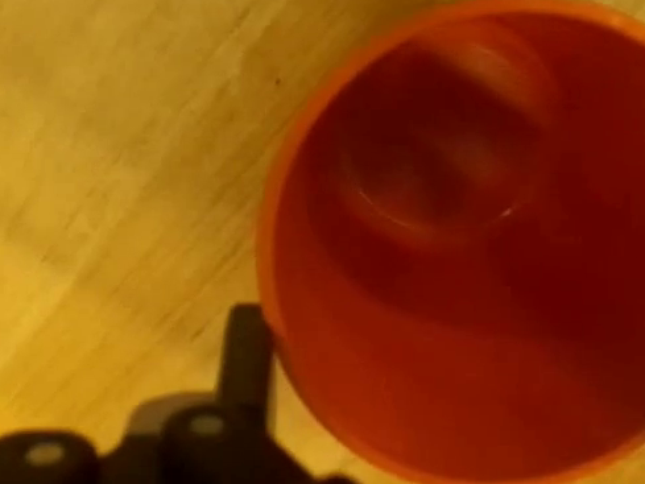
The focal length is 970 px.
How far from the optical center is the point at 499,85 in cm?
21.5

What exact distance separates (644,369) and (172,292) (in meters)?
0.117

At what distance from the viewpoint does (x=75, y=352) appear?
9.59 inches

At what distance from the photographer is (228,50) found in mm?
217

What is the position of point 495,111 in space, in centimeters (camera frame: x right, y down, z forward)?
(3.8, -2.9, 21.7)

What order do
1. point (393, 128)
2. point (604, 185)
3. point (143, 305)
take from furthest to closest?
1. point (143, 305)
2. point (393, 128)
3. point (604, 185)

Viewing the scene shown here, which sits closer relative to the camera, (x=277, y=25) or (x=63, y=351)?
(x=277, y=25)

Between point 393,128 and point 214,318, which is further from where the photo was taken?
point 214,318

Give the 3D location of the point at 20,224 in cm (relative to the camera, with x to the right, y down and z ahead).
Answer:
(-7.2, -0.4, 23.1)

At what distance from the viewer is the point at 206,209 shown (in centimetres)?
23.0

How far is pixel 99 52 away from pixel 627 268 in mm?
122

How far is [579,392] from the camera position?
6.82 inches

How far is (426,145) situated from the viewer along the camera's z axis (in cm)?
22.0

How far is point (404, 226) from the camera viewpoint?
226mm

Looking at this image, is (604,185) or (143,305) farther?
(143,305)

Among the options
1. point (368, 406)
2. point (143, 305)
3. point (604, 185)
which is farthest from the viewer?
point (143, 305)

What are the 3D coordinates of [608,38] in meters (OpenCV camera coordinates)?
(0.044, -0.031, 0.150)

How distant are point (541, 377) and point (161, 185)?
0.099m

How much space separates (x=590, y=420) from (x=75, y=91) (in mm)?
132

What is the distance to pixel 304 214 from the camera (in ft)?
0.634

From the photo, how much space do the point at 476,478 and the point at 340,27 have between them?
105 mm

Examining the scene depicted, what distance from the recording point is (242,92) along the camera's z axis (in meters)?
0.220

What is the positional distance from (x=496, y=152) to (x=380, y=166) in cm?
2.6
